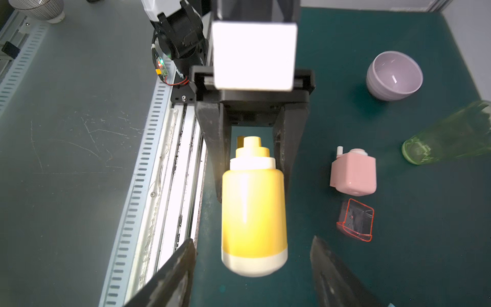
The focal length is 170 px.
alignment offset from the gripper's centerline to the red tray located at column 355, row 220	Right by 21.7 cm, down by 19.6 cm.
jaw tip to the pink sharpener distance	29.1 cm.
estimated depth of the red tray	36.0 cm.
